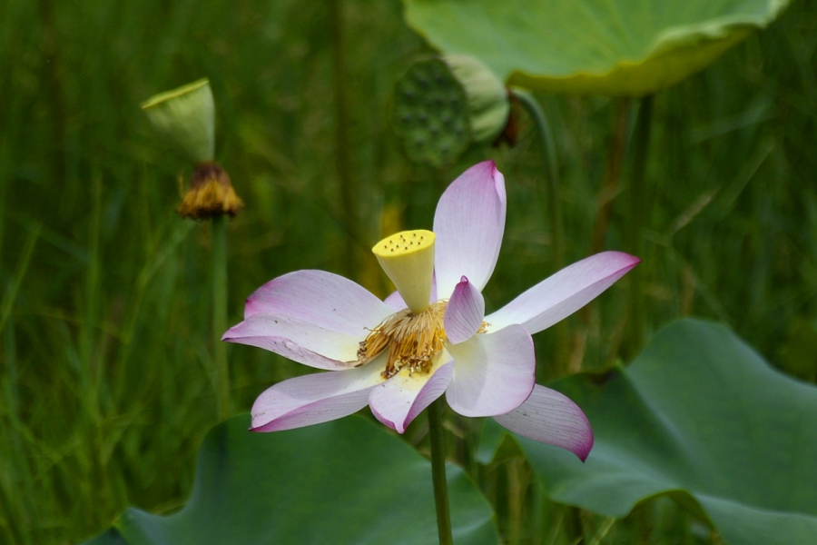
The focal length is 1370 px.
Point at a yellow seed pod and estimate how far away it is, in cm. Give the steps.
Pixel: (408, 265)
Edges: (400, 232), (421, 312)
Apparent span = √((421 − 400)² + (312 − 232)²) = 83 px
True span ≈ 3.8 cm
Depth = focal length × true span / apparent span = 1370 × 3.8 / 83 = 62.7 cm
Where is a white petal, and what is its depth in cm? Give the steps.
Pixel: (310, 318)
Edges: (225, 332), (390, 312)
Apparent span = √((390 − 225)² + (332 − 312)²) = 166 px
True span ≈ 7.9 cm
Depth = focal length × true span / apparent span = 1370 × 7.9 / 166 = 65.2 cm
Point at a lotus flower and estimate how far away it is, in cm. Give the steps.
Pixel: (426, 329)
Edges: (226, 340), (636, 263)
Apparent span = √((636 − 226)² + (340 − 263)²) = 417 px
True span ≈ 19.2 cm
Depth = focal length × true span / apparent span = 1370 × 19.2 / 417 = 63.1 cm
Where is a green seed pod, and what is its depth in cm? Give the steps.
Pixel: (447, 108)
Edges: (395, 132), (501, 84)
Apparent span = √((501 − 395)² + (132 − 84)²) = 116 px
True span ≈ 8.1 cm
Depth = focal length × true span / apparent span = 1370 × 8.1 / 116 = 95.7 cm
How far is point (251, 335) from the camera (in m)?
0.619
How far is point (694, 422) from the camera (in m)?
0.905
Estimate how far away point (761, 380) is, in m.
0.931
